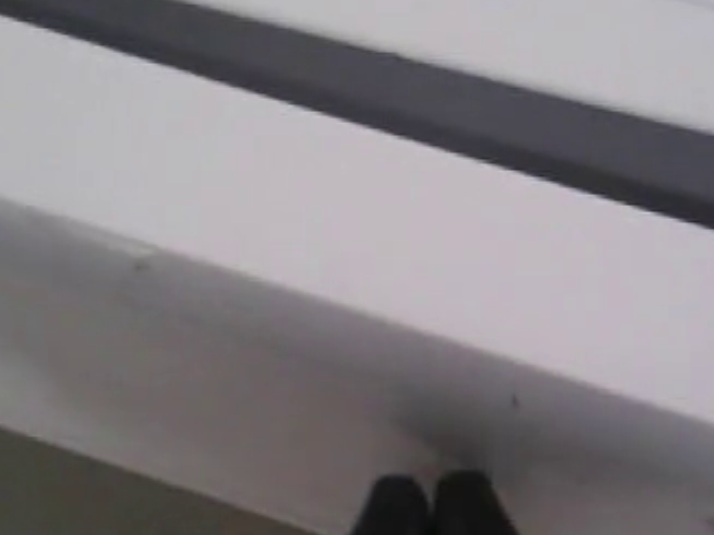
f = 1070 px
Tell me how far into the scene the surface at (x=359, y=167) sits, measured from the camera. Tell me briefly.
It's roughly 117 millimetres from the lens.
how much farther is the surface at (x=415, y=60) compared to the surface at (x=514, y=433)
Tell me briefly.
31 millimetres, approximately.
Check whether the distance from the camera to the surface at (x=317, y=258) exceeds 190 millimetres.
no
